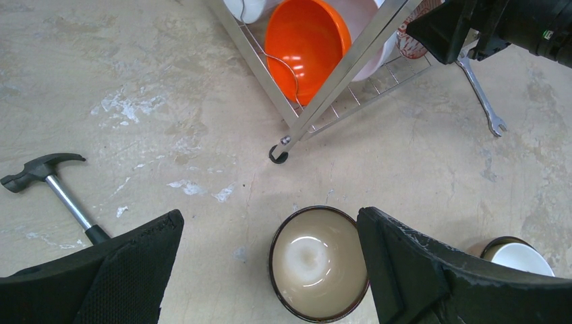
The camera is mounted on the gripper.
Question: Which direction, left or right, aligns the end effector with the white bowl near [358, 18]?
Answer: right

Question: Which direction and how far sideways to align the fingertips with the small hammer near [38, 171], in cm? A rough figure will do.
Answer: left by 23

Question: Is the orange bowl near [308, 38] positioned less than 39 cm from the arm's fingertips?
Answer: Yes.

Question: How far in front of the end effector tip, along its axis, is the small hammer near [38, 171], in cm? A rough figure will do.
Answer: 10

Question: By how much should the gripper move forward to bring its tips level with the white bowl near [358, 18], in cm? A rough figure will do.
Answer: 24

